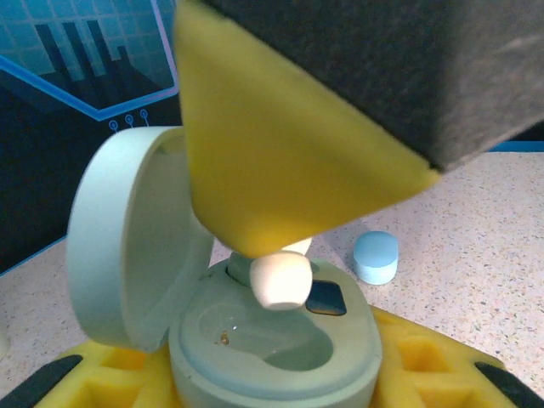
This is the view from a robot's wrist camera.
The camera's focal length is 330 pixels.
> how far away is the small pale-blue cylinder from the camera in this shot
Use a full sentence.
Seen from the camera, the small pale-blue cylinder lies at a depth of 30.4 centimeters.
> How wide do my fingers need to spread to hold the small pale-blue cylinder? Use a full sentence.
The width across the small pale-blue cylinder works out to 4.0 centimeters.
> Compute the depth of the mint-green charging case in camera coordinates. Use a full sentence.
By my estimate, the mint-green charging case is 6.0 centimeters from the camera.
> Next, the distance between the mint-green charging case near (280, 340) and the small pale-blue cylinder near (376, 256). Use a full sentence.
As the crow flies, the mint-green charging case to the small pale-blue cylinder is 26.2 centimeters.
